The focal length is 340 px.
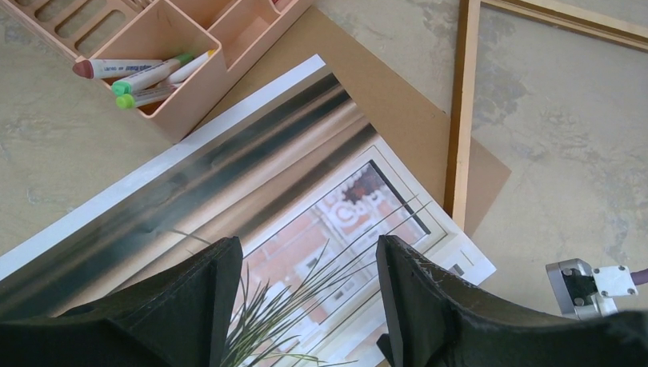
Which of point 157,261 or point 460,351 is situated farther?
point 157,261

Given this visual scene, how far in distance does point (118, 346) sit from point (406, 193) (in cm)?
33.8

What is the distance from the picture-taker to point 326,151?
14.43 inches

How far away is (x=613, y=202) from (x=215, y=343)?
0.51m

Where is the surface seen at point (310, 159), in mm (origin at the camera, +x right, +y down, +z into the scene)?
(-15, -25, 362)

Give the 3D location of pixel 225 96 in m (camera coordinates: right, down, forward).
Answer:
(-0.103, -0.091, 0.359)

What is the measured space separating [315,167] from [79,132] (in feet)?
0.76

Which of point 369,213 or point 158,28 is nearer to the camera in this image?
point 158,28

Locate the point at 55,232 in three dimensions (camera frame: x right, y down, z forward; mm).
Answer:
(-246, 45, 314)

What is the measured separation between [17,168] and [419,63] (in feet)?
1.40

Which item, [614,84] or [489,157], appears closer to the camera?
[489,157]

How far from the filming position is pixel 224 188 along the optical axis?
0.34 meters

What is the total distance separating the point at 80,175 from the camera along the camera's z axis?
32.6 cm

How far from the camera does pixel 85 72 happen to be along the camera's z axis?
0.24m

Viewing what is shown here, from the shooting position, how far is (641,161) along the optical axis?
44.1 centimetres

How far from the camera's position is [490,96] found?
415 millimetres

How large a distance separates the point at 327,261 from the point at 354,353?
3.73 inches

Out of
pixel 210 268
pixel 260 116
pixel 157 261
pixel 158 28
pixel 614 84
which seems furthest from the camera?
pixel 614 84

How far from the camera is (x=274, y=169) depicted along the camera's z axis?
35.5 cm

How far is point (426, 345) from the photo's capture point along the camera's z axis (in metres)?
0.09

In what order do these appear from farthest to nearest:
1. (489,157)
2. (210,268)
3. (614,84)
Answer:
(614,84), (489,157), (210,268)

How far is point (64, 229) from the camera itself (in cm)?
31.5

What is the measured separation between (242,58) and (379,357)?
326 mm
